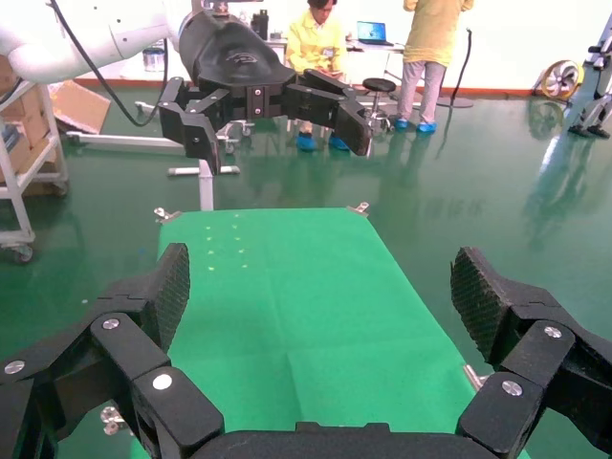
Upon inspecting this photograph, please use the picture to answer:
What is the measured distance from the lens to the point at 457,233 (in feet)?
8.316

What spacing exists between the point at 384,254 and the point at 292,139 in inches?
110.84

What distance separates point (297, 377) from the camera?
74.1 centimetres

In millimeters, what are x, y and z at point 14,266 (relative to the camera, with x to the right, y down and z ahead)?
(-1321, 167, 1847)

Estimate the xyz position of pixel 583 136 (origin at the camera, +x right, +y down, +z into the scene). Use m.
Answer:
(2.719, -0.913, 4.118)

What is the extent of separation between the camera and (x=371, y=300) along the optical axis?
0.927 metres

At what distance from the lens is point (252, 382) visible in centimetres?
72.6

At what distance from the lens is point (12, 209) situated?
2.143m

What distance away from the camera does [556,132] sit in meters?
4.162

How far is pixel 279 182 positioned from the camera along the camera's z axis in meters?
3.017

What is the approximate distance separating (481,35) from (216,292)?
17.093 ft

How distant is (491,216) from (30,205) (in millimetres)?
2797

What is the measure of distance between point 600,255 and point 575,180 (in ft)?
3.535

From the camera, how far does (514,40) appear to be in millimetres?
4997

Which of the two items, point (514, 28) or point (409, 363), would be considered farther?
point (514, 28)

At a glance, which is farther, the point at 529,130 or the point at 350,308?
the point at 529,130

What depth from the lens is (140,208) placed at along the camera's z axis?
92.62 inches

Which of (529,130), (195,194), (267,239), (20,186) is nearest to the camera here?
(267,239)

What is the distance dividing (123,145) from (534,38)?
479.0cm

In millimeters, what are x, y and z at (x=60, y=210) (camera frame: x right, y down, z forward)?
(-1365, -103, 2279)

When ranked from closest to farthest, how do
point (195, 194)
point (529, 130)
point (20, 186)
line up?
point (20, 186) → point (195, 194) → point (529, 130)

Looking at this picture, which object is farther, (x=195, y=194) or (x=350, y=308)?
(x=195, y=194)

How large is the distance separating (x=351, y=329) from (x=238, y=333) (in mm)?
228
